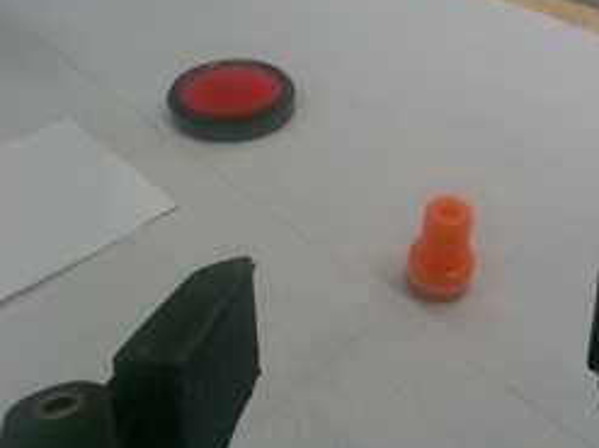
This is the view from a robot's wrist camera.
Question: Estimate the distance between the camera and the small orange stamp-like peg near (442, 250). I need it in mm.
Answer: roughly 195 mm

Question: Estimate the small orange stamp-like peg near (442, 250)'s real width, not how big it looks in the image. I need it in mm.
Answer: roughly 25 mm

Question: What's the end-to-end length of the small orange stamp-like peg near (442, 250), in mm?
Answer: roughly 41 mm

